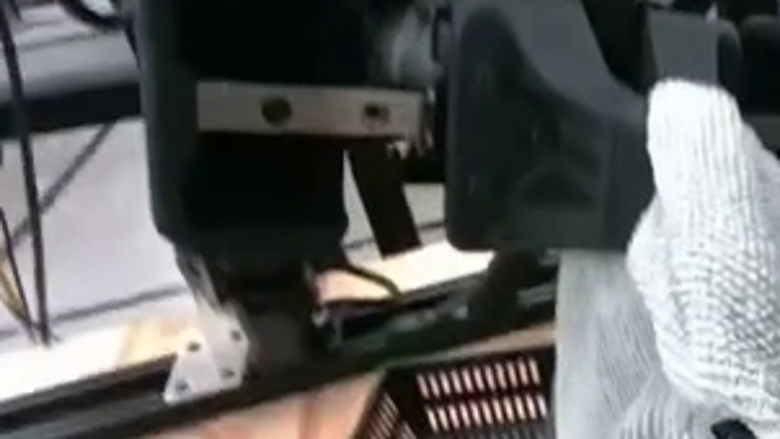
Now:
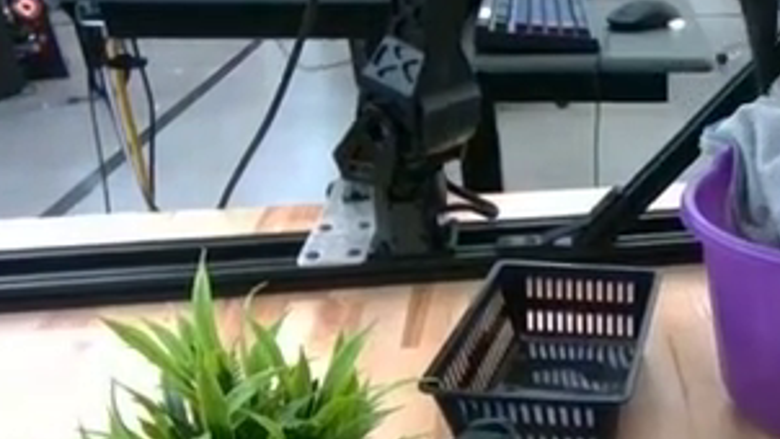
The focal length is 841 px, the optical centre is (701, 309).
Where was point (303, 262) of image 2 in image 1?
[171, 397]
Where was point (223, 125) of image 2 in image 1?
[115, 192]
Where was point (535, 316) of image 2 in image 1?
[437, 414]
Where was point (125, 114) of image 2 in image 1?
out of view
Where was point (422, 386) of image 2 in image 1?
out of view
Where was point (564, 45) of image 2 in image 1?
hidden
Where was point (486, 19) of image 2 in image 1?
hidden
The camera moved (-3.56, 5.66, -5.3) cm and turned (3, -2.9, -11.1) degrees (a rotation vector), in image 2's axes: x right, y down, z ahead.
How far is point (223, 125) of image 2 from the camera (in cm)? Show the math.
Same point in image 1: (115, 192)
Lens distortion: too large to triangulate
Depth ≈ 331.7 cm
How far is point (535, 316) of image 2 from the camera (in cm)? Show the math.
Same point in image 1: (437, 414)
Lens distortion: small
Without the rotation = (437, 414) rotated by (-3, 2.9, 11.1) degrees = (462, 408)
Shift in y = 408 - 316 = 92 px
Pixels from centre = 408 - 309 = 99 px
Depth = (focal length × move down - pixels from centre × move ahead) / shift = (841 × 5.66 - 99 × (-5.3)) / 92 = (4760.06 - (-524.7)) / 92 = 5284.76 / 92 = 57.4 cm
